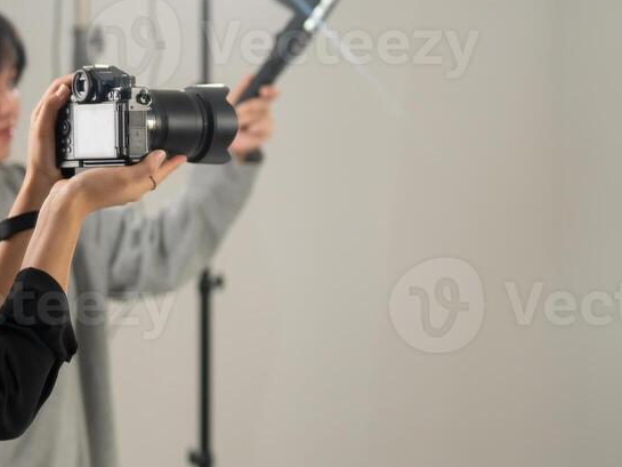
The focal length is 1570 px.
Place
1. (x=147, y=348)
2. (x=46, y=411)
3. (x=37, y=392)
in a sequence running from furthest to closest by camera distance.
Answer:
(x=147, y=348) > (x=46, y=411) > (x=37, y=392)

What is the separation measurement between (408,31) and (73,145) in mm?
2813

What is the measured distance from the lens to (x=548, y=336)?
15.3ft

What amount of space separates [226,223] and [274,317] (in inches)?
48.8

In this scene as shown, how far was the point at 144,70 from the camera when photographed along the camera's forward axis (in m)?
4.22

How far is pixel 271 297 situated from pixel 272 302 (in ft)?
0.04

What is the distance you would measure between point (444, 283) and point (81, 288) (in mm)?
1699

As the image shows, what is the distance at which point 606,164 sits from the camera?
4457 mm

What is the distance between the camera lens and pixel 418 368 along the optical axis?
14.7 ft

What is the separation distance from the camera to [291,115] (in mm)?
4389

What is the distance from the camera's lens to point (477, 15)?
459 centimetres

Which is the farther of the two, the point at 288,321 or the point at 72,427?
the point at 288,321

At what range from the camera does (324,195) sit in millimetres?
4402

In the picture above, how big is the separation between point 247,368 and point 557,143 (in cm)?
116

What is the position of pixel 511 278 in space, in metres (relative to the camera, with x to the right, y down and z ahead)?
(0.59, 0.13, 4.62)

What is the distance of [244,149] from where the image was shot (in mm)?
2940

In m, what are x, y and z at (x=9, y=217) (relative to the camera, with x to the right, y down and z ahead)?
(-0.33, -0.02, 1.77)

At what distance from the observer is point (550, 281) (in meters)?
4.67

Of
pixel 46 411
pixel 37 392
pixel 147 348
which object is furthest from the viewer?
pixel 147 348

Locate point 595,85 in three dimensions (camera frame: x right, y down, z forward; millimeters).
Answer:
(813, -423, 4505)

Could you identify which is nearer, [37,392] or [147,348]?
[37,392]

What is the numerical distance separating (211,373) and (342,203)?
0.61 metres
